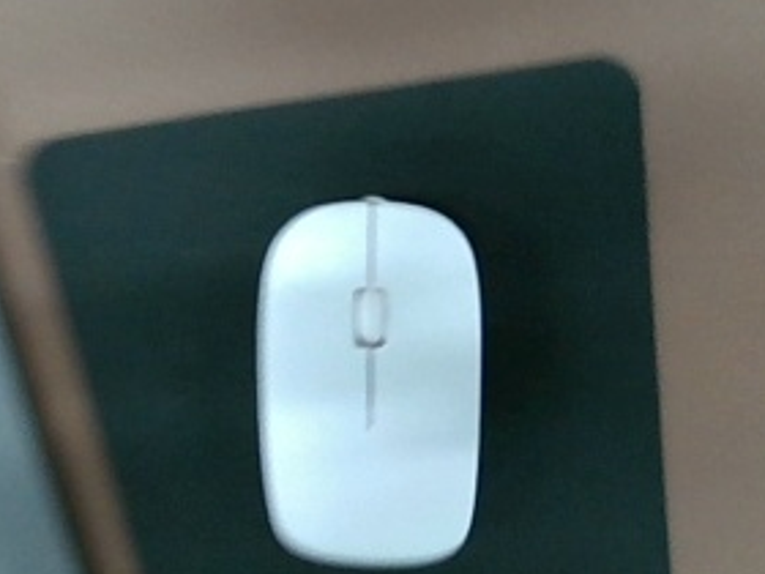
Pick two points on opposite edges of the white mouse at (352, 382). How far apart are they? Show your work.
Actual size ≈ 5.9 cm
Edge pixels: (258, 382), (479, 382)
Size in the image = 479 − 258 = 221 px
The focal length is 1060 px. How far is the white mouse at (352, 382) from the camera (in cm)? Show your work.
Distance = focal length × actual size ÷ size in the image = 1060 × 5.9 ÷ 221 = 28.3 cm
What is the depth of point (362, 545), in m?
0.306
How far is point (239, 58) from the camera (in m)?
0.265
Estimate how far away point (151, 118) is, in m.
0.272
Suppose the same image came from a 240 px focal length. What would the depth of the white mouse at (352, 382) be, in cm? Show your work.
Distance = focal length × actual size ÷ size in the image = 240 × 5.9 ÷ 221 = 6.4 cm
